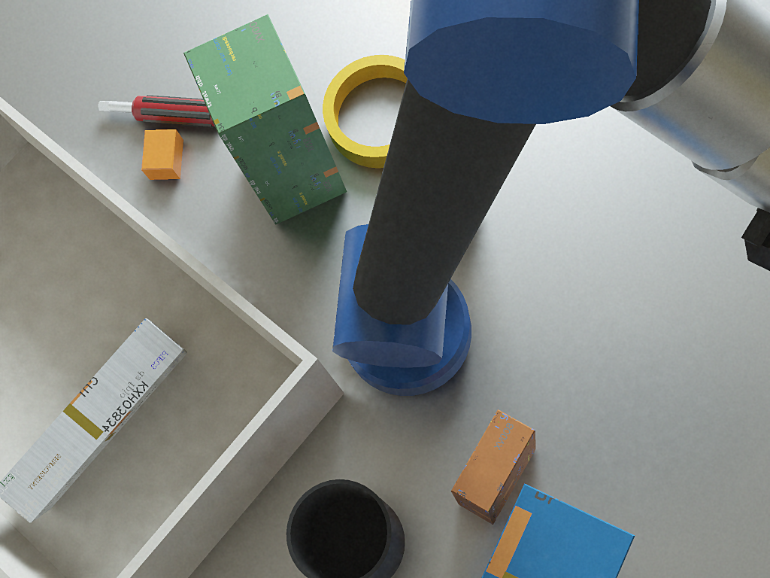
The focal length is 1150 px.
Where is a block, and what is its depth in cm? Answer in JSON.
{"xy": [162, 154], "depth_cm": 98.9}
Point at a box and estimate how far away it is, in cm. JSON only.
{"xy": [495, 466], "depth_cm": 81.4}
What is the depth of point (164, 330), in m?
0.965
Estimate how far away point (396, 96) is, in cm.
100.3
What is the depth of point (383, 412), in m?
0.924
